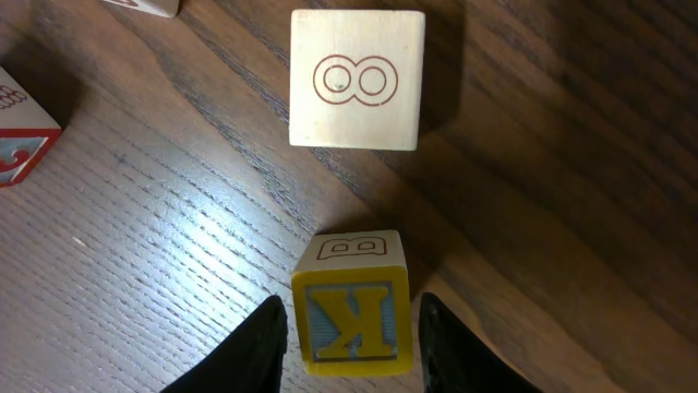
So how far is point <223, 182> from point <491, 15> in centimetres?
As the crow flies, point <223, 182> to point <491, 15> is 9.7 cm.
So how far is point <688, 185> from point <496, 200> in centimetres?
As the crow flies, point <688, 185> to point <496, 200> is 5.6 cm.
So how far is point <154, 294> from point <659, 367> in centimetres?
As the crow flies, point <154, 294> to point <659, 367> is 17.6 cm.
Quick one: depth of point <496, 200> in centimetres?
Point <496, 200> lies at roughly 11.2 cm from the camera.
